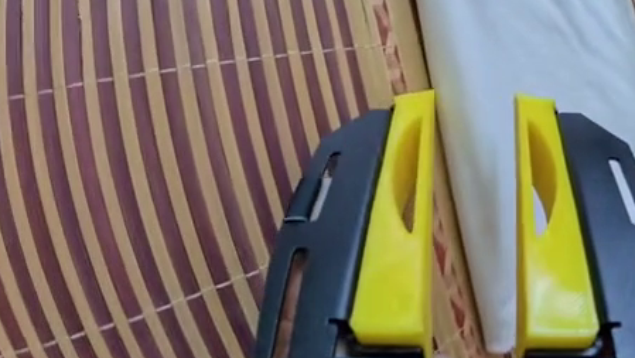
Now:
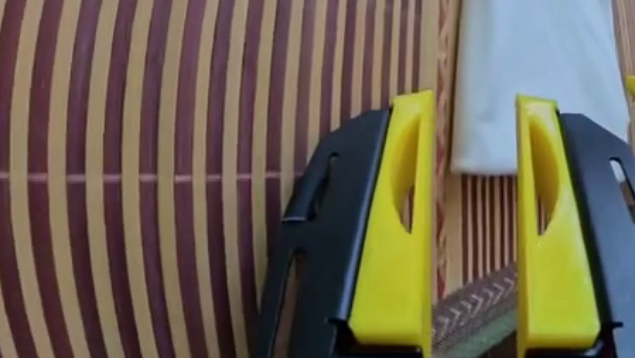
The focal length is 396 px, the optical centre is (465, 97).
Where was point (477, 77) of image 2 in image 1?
[473, 227]
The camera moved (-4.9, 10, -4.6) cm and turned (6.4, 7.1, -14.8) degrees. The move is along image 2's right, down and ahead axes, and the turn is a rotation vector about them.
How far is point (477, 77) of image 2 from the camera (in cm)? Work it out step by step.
Same point in image 1: (473, 227)
Lens distortion: small
Without the rotation = (473, 227) rotated by (-6.4, -7.1, 14.8) degrees = (382, 270)
Parallax in y = 270 - 77 = 193 px
Pixels from centre = 270 - 97 = 173 px
Depth = (focal length * move down - pixels from centre * move ahead) / parallax = (396 * 10 - 173 * (-4.6)) / 193 = (3960 - (-795.8)) / 193 = 4755.8 / 193 = 24.6 cm
